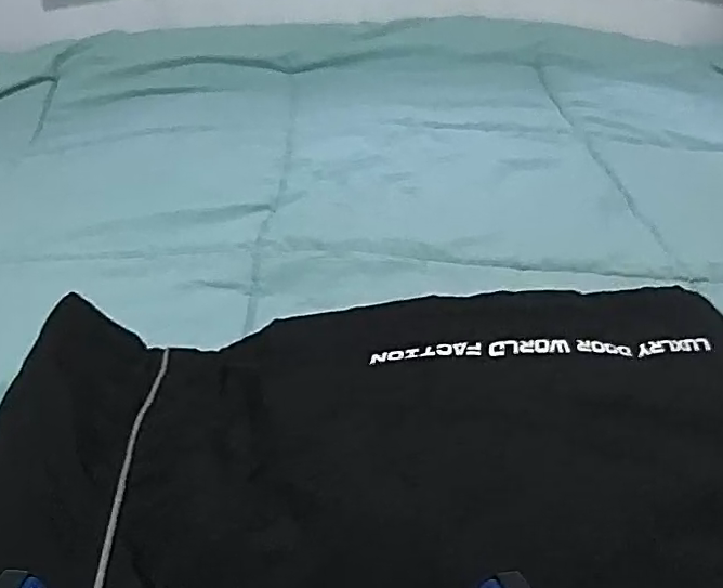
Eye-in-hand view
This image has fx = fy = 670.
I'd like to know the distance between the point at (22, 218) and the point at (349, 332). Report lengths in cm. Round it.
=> 46 centimeters
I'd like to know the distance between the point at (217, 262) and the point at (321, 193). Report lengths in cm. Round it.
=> 15 centimeters
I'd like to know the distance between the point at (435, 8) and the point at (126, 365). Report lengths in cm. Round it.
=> 94 centimeters
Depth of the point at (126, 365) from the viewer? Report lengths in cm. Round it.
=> 32 centimeters
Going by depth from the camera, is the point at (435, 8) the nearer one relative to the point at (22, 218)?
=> no
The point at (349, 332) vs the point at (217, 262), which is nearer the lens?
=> the point at (349, 332)
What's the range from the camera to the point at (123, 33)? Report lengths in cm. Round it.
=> 101 centimeters
